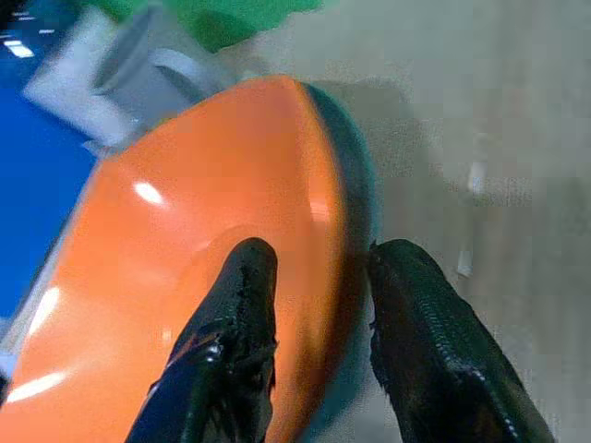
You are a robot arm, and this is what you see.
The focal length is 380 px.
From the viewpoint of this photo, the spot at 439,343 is 6.2 centimetres away.
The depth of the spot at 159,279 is 22.2 centimetres.
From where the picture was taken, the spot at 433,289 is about 7.1 centimetres away.
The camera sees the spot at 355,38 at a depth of 25.5 centimetres.
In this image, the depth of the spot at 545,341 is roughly 12.4 centimetres.
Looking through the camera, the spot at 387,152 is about 19.7 centimetres away.
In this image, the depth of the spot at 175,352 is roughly 6.4 centimetres.
